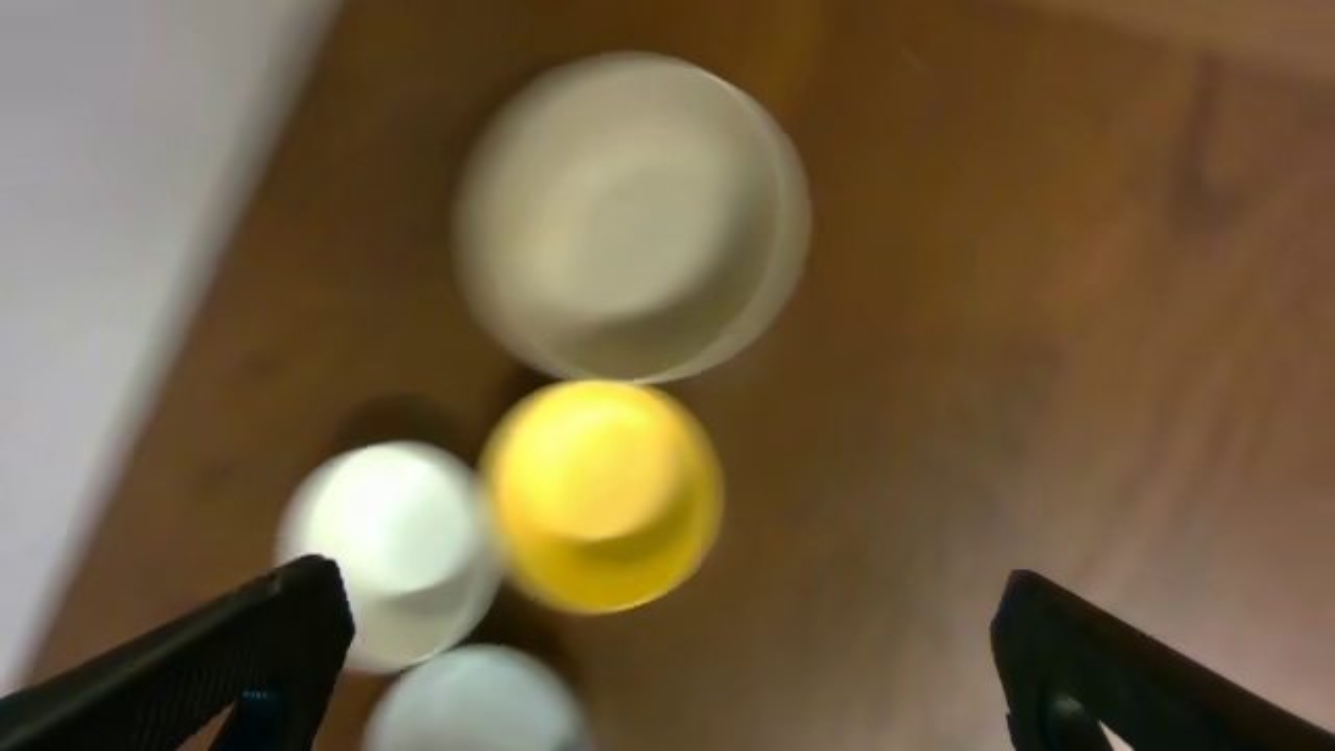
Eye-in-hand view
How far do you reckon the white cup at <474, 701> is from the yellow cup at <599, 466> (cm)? 15.7 centimeters
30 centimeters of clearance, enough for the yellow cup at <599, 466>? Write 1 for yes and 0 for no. 1
